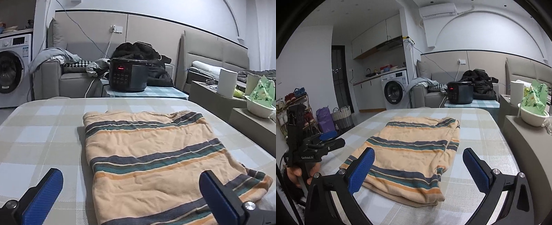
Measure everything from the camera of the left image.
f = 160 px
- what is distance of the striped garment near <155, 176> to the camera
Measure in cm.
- about 22.0 cm
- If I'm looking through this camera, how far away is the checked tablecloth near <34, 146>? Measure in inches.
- about 11.1 in
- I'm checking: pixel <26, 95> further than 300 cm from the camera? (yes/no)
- no
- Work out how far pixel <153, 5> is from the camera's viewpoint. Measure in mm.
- about 2543 mm
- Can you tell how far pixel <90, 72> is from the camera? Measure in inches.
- about 70.2 in
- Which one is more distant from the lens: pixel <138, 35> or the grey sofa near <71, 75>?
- pixel <138, 35>
